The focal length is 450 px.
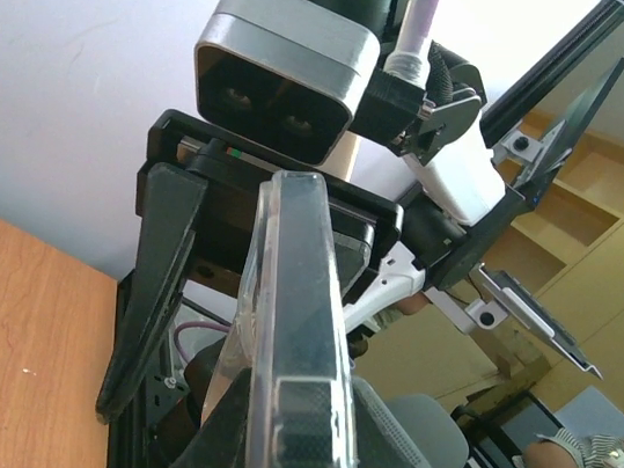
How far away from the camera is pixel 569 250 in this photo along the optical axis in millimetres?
3381

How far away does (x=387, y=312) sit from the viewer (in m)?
0.51

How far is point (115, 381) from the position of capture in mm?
128

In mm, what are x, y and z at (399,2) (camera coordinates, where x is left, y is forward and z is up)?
(-41, 210, 107)

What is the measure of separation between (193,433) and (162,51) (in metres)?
0.46

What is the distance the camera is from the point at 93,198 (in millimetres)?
637

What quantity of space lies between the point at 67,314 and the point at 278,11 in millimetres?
528

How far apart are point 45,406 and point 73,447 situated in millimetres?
48

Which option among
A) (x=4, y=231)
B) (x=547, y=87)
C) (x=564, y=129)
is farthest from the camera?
(x=547, y=87)

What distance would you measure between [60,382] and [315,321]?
485mm

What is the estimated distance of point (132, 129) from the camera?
0.61 m

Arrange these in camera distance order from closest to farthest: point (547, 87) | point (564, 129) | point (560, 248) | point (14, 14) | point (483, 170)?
point (483, 170) < point (14, 14) < point (564, 129) < point (547, 87) < point (560, 248)

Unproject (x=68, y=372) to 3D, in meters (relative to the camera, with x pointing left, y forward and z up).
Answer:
(0.258, 0.465, -0.147)

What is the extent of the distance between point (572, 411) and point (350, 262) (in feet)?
11.23

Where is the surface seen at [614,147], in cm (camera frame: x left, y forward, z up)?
(-231.0, 356.6, 66.1)

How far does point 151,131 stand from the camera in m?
0.17

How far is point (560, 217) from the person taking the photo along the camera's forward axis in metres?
3.54

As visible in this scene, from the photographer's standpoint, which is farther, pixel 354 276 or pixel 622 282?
pixel 622 282

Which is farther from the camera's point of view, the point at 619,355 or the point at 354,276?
the point at 619,355

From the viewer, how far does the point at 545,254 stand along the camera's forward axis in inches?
136.12

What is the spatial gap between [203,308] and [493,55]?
632 millimetres

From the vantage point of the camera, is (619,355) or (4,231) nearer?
(4,231)

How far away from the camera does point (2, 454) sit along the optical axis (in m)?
0.35
